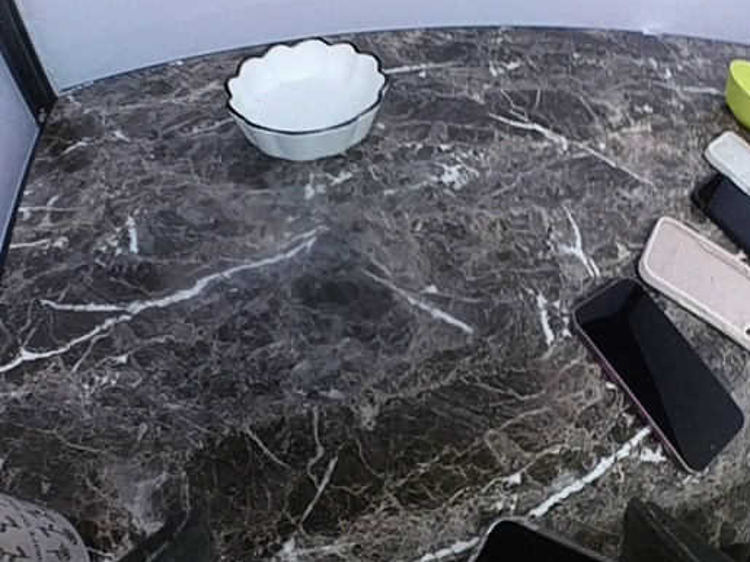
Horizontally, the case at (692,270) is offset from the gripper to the right.
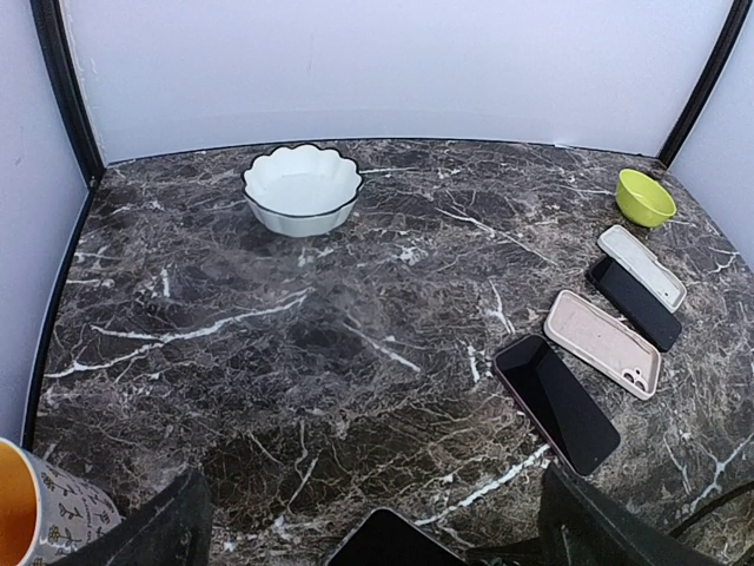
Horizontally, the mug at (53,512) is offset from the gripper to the left.
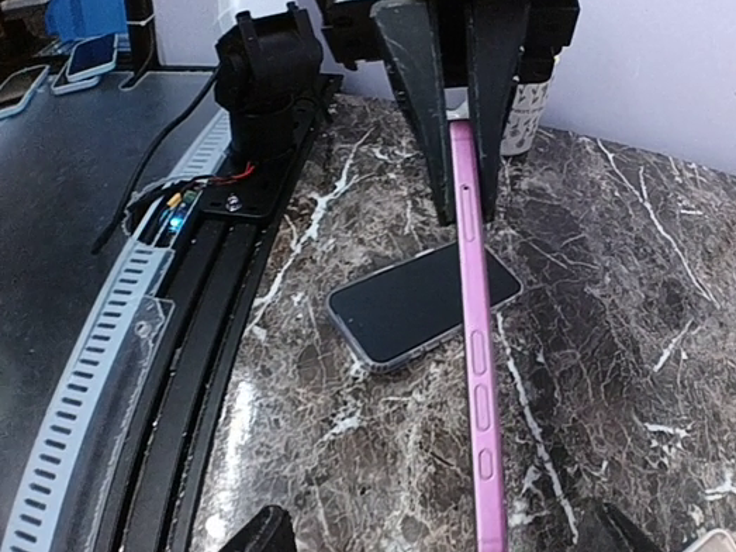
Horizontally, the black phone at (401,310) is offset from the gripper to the left.
